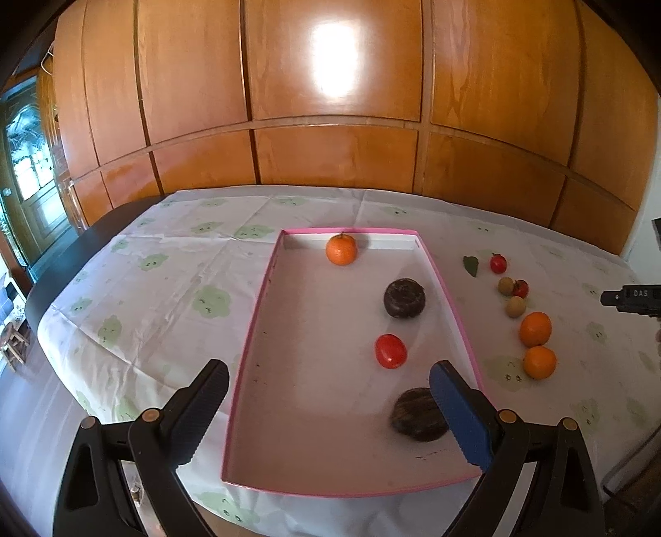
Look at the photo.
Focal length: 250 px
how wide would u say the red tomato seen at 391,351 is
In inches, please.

approximately 1.1 in

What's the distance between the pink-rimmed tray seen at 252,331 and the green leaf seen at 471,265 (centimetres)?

approximately 29.7 cm

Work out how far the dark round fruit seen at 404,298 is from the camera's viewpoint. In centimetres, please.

approximately 24.4 cm

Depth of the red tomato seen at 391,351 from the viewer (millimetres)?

approximately 201 mm

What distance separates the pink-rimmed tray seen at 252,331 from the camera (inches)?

approximately 8.5 in

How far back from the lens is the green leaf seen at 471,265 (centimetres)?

approximately 31.8 cm

